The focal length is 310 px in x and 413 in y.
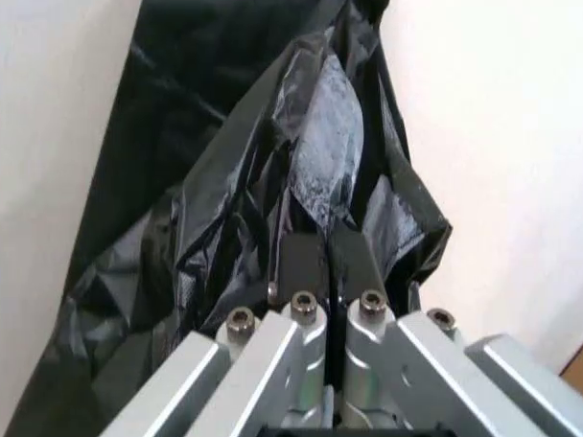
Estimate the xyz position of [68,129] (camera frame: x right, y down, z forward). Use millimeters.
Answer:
(-165, -49, 228)

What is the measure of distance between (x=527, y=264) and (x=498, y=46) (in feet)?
1.478

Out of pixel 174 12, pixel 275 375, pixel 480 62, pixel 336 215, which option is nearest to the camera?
pixel 275 375

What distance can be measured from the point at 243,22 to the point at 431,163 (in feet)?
1.045

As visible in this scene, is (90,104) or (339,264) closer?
(339,264)

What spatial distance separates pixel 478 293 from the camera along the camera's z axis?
665 mm

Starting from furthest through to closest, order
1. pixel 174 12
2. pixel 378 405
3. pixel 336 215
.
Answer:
pixel 174 12
pixel 336 215
pixel 378 405

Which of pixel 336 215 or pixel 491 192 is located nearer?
pixel 336 215

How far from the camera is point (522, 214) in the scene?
2.041 ft

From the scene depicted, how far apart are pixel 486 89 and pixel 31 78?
0.497 metres

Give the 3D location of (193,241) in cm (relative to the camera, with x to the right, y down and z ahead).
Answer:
(-3.9, 0.7, 12.4)

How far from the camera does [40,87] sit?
211mm

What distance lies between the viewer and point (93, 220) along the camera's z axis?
226 millimetres

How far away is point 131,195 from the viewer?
22.3 cm

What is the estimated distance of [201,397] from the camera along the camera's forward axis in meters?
0.073

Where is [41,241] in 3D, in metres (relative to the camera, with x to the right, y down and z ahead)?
(-0.204, 0.014, 0.250)

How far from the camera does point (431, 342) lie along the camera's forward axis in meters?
0.072

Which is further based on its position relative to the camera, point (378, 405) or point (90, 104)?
point (90, 104)

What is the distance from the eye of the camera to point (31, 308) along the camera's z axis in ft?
0.876

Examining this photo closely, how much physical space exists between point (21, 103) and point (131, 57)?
83 mm

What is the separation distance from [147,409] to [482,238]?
651 millimetres

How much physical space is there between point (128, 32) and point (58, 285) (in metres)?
0.176

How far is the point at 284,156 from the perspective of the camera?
0.129 metres
